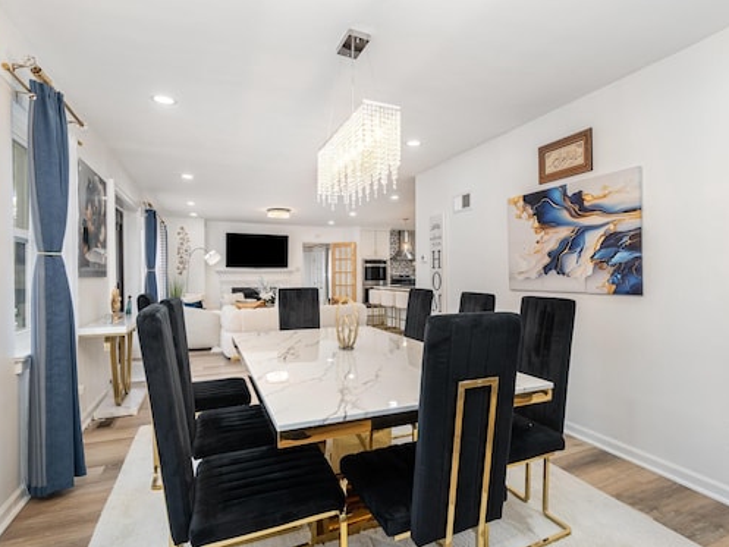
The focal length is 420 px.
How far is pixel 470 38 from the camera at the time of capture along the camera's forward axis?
7.31 ft

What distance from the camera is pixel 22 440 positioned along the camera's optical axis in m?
2.37

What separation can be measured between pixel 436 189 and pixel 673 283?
2849 mm

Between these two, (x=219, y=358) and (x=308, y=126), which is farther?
(x=219, y=358)

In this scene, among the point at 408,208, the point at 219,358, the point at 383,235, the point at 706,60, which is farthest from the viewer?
the point at 383,235

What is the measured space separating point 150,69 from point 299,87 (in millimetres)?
877

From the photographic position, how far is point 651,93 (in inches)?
95.2

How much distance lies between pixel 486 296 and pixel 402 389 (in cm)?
141

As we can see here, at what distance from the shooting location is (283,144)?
4.15 meters

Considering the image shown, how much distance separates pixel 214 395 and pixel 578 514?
206 cm

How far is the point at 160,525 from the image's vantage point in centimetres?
206

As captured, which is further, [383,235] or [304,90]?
[383,235]

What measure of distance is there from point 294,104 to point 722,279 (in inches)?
115

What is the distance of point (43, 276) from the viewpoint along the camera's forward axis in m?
2.40

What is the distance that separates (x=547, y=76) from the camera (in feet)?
8.58

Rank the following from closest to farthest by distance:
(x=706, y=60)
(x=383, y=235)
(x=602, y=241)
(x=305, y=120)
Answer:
1. (x=706, y=60)
2. (x=602, y=241)
3. (x=305, y=120)
4. (x=383, y=235)

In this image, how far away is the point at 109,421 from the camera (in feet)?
11.7

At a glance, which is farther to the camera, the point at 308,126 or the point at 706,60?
the point at 308,126

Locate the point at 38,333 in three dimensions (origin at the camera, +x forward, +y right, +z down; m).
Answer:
(2.36, -1.66, 0.31)

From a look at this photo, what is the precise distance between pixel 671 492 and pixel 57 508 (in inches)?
126

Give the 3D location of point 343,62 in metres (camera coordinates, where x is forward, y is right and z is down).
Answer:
(2.53, -0.11, -1.24)

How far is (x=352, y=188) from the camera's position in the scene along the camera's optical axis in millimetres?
2696

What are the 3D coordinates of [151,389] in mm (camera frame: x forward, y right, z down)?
(1243, -587, 326)
